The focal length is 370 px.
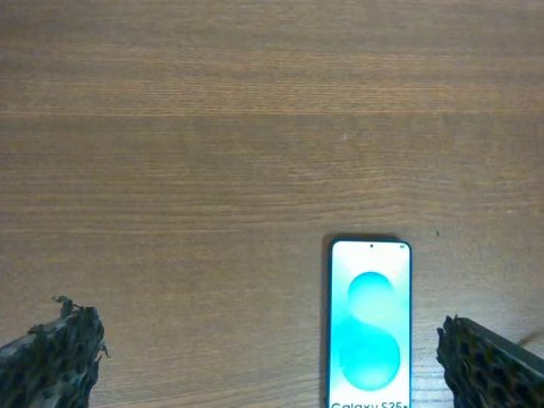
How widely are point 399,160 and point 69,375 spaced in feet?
1.072

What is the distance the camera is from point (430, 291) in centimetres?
34.1

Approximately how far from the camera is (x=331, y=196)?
0.341m

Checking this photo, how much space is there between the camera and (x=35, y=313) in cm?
30.4

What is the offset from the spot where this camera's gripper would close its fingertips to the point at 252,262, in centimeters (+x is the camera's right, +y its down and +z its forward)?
(-1.8, 1.8, 23.2)

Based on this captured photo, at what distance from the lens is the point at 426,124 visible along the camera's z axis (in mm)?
359

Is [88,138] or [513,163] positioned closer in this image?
[88,138]

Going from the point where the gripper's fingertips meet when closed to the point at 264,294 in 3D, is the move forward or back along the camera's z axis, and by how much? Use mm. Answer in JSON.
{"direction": "forward", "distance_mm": 230}

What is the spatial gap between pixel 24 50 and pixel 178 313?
0.269 meters

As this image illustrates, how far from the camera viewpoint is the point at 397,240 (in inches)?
13.18

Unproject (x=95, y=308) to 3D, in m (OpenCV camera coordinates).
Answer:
(-0.148, 0.088, 0.309)

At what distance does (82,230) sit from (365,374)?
27.4 centimetres

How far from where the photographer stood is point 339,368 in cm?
31.7

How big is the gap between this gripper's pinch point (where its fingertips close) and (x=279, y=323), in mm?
239

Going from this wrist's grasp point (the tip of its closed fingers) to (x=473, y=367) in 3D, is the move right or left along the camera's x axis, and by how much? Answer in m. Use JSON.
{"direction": "right", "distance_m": 0.046}

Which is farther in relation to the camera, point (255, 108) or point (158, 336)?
point (255, 108)

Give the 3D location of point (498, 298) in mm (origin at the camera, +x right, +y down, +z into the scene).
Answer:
(218, 91, 347)

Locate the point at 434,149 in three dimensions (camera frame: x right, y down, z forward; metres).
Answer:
(0.160, -0.054, 0.357)

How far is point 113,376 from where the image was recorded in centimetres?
30.5

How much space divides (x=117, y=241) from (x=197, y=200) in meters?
0.077

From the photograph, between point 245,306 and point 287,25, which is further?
point 287,25

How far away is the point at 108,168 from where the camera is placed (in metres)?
0.323

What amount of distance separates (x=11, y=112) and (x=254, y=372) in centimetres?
30.7

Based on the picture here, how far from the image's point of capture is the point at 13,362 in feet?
0.218

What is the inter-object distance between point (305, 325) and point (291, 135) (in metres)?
0.173
